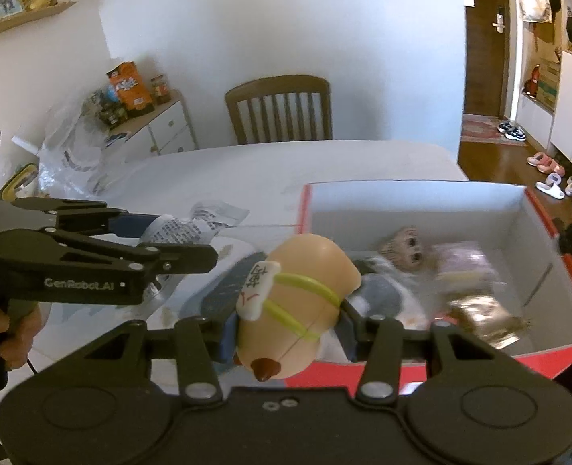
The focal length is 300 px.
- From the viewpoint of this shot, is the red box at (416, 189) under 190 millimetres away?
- no
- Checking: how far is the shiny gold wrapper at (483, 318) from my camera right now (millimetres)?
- approximately 238 millimetres
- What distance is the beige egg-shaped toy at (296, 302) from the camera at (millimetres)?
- approximately 117 millimetres
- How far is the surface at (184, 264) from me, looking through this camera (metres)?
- approximately 0.165 metres
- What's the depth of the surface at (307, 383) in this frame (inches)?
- approximately 8.2 inches
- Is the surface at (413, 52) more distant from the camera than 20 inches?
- yes
